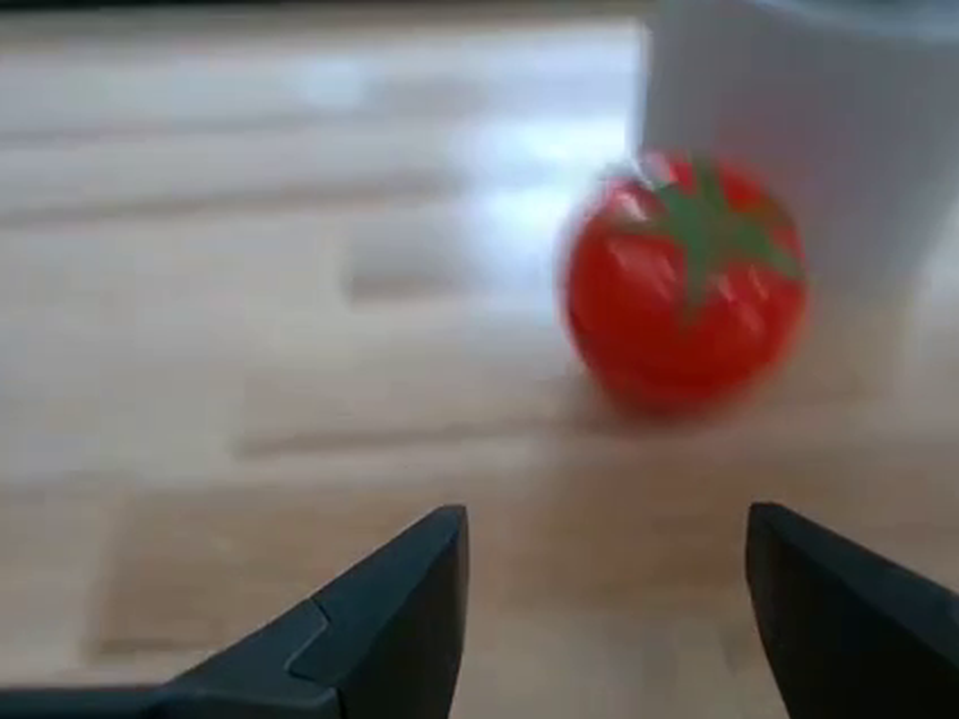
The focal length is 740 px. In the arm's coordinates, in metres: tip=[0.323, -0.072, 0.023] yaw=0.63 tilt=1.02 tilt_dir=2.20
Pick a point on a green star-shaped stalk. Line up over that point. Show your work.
Green star-shaped stalk: pixel (718, 234)
Spot straight below the gripper: (603, 636)
Offset right in the picture ≈ 0.024 m
Offset up in the picture ≈ 0.065 m
Picture right, in the arm's axes = (cos(yaw), sin(yaw)) = (cos(0.63), sin(0.63)) = (0.808, 0.589)
Picture up, in the arm's axes = (-sin(yaw), cos(yaw)) = (-0.589, 0.808)
Move = offset right * picture right + offset up * picture up = 0.024 * (0.808, 0.589) + 0.065 * (-0.589, 0.808) = (-0.019, 0.067) m
Goal = tip + move = (0.323, -0.072) + (-0.019, 0.067) = (0.304, -0.005) m
Length of the move = sqrt((-0.019)^2 + 0.067^2) = 0.070 m
Already lined up (within 0.02 m)? 0.070 >= 0.02, so no
